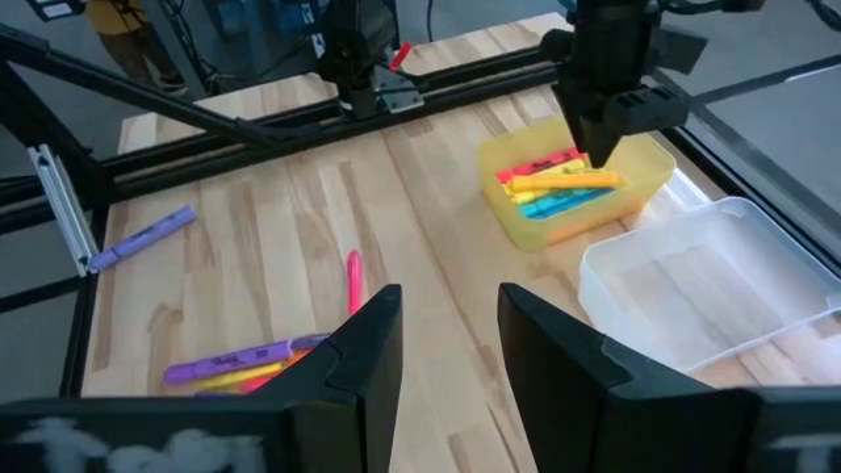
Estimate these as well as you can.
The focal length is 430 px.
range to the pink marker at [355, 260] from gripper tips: 371 mm
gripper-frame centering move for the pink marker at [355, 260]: left: 80 mm and down: 138 mm
